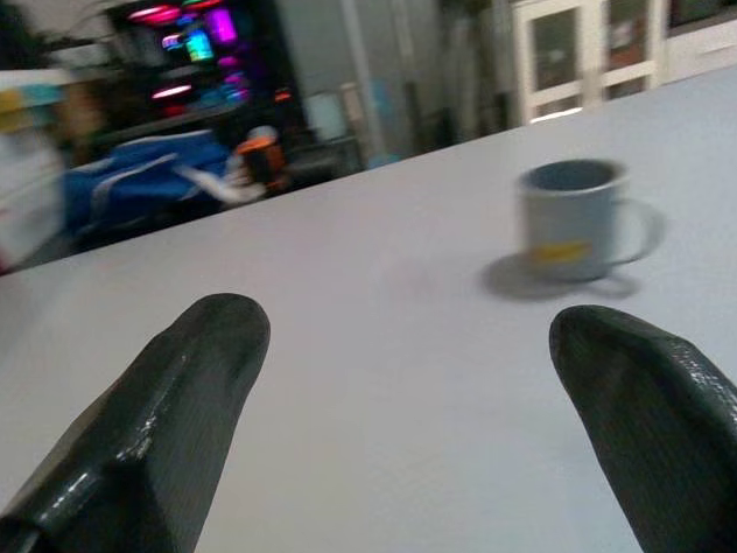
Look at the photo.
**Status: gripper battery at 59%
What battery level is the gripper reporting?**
59%

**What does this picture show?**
A grey mug with a yellow mark stands on a pale table in front of two dark gripper fingers, with a cluttered room behind.

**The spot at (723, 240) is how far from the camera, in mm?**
379 mm

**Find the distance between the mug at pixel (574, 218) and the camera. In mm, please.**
343 mm

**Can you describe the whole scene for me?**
Two black gripper fingers reach in over a smooth, pale tabletop, where a grey mug with a yellow mark stands off to the right. Behind the table is a blurry, cluttered room with a blue bag-like item, colourful glowing lights on the left and a white cabinet with glass panes on the right.

